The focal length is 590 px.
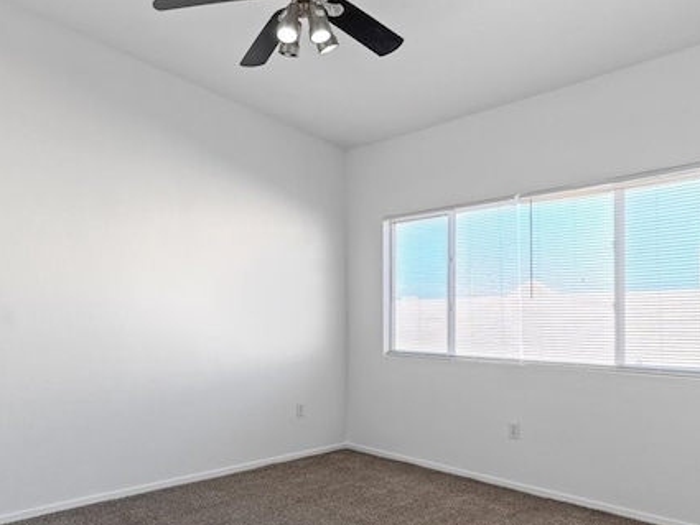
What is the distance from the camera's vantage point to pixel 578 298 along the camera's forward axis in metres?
3.93

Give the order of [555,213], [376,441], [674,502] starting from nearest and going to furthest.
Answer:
[674,502] → [555,213] → [376,441]

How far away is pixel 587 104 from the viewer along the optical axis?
3.91 metres

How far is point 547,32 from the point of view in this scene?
3409mm

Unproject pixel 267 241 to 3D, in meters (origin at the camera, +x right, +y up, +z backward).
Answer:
(-0.68, 0.17, -4.72)

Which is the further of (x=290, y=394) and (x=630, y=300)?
(x=290, y=394)

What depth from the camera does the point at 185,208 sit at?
4.19 metres

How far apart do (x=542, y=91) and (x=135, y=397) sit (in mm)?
3386

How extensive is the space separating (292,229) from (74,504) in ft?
8.68

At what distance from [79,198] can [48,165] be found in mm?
266

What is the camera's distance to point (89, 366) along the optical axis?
11.8ft

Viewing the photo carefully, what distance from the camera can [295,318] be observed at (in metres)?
4.87

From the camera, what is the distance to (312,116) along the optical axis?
4732mm

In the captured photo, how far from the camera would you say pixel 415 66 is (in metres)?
3.86

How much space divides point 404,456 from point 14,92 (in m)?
3.82

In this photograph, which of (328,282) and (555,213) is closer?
(555,213)

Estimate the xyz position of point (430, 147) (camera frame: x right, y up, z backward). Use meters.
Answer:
(0.61, 0.89, -4.76)

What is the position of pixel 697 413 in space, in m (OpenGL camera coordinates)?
(1.88, -0.84, -3.37)

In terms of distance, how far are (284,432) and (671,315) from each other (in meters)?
2.84

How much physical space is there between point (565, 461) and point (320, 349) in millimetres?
2106

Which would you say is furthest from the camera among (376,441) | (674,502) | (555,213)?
(376,441)

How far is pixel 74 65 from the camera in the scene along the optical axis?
3.71 metres

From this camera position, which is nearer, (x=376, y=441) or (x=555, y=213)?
(x=555, y=213)
